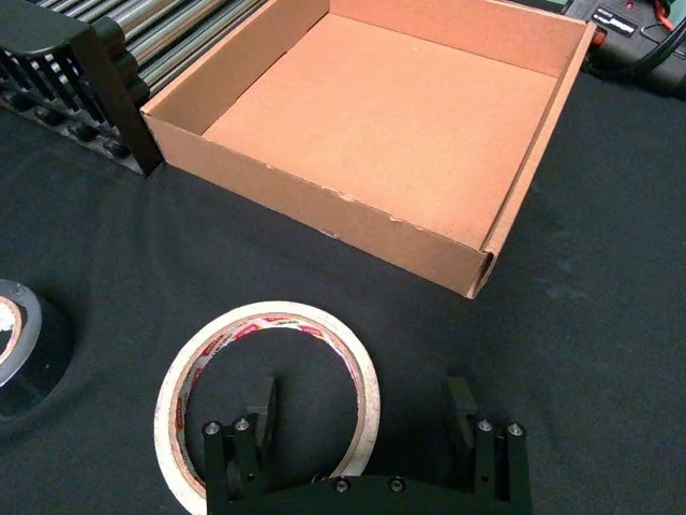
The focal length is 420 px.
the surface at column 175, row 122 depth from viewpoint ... 24 centimeters
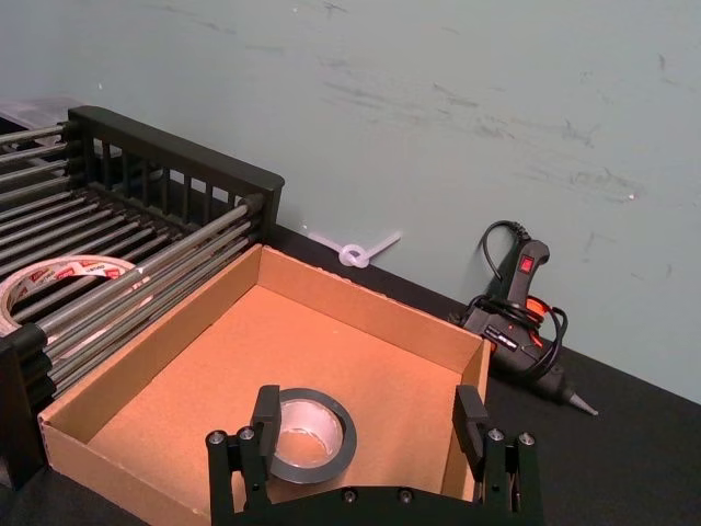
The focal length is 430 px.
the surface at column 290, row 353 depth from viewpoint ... 32 centimeters
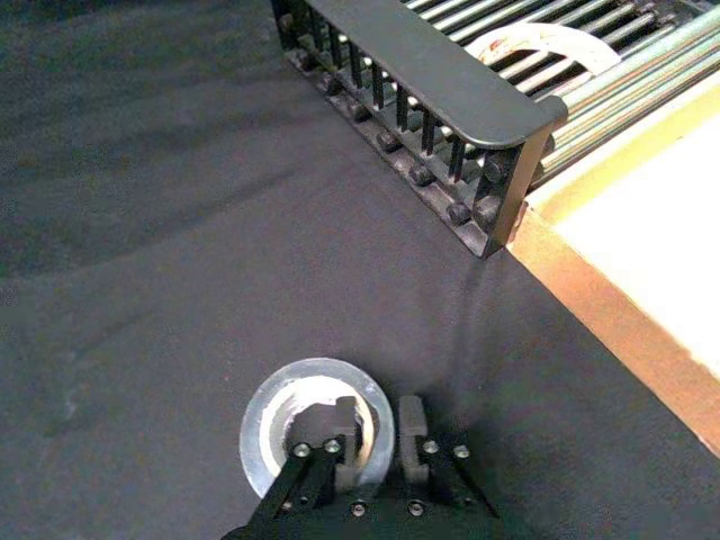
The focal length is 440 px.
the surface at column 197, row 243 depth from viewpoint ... 25 centimeters
